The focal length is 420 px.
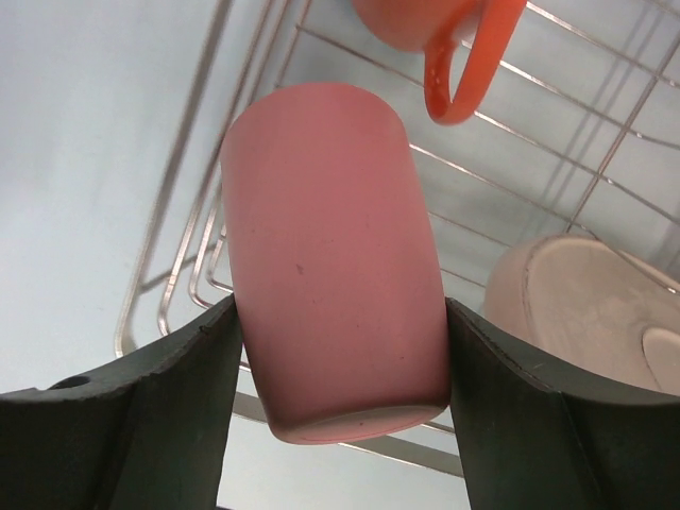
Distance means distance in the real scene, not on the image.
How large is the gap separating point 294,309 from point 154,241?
0.183m

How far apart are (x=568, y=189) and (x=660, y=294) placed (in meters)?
0.084

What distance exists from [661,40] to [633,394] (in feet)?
0.921

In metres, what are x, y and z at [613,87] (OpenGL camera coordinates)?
(0.167, 0.106, -0.255)

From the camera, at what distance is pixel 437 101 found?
20.5 cm

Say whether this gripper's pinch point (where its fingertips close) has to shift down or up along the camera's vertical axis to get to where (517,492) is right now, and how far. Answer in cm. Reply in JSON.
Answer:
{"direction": "down", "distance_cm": 3.0}

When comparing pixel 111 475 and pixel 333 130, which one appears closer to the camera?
pixel 111 475

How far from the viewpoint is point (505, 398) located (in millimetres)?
87

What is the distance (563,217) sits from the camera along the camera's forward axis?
0.900ft

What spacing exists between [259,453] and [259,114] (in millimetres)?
267

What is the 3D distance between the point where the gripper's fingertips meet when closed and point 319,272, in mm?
40

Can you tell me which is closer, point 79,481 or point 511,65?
point 79,481

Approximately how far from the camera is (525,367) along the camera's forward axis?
0.084m

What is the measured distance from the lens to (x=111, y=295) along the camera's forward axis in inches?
10.46

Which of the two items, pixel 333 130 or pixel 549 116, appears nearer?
pixel 333 130

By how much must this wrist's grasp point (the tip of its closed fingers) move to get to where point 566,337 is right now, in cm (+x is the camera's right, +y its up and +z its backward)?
(9.2, -1.6, -1.9)

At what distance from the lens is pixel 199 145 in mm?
243

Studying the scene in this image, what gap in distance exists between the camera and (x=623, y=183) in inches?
10.80

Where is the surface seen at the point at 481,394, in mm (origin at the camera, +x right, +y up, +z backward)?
(34, -34, -102)

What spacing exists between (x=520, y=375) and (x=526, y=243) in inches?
5.94

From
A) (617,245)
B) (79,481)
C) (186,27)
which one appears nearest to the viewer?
(79,481)

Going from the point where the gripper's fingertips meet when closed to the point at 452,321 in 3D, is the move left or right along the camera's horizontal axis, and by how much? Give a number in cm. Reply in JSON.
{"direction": "right", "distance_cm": 3.4}

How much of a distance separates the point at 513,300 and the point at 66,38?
26.3 cm

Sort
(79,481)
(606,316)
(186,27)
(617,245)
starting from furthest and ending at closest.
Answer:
(617,245)
(186,27)
(606,316)
(79,481)

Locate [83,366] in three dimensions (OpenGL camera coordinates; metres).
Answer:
(-0.177, -0.073, -0.279)

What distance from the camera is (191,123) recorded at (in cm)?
23.9

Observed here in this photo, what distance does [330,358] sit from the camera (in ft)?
0.340
